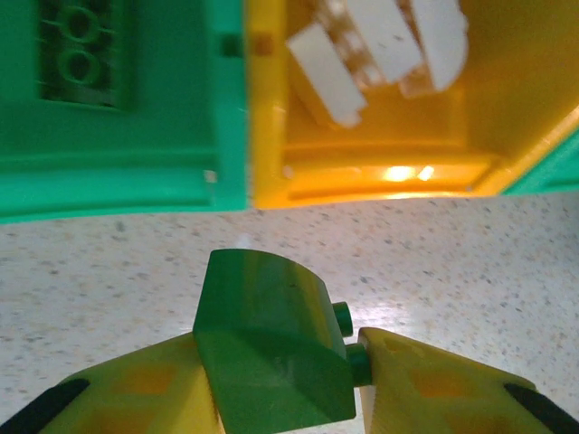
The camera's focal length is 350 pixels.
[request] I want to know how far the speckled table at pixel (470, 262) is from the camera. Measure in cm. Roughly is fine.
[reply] Roughly 21 centimetres
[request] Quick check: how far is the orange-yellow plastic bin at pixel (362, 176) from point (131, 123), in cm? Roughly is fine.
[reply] Roughly 11 centimetres
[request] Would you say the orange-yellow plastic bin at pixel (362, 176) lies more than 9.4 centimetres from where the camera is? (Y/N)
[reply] Y
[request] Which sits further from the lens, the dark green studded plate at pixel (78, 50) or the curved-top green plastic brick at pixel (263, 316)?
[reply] The dark green studded plate
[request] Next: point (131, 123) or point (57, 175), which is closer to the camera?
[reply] Point (57, 175)
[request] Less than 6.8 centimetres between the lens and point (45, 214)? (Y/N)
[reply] N
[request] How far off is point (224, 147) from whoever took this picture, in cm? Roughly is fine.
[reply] Roughly 12 centimetres
